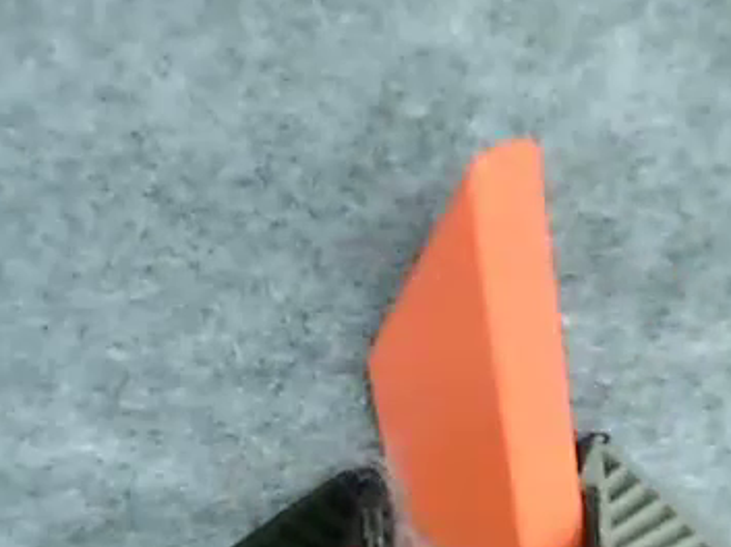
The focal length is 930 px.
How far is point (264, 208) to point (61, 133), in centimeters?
2.3 cm
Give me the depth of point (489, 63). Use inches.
4.0 in
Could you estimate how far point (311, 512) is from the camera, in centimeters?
11.4 cm
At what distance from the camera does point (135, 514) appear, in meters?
0.126 m
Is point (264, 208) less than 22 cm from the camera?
yes
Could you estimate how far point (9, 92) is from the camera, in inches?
4.3 in
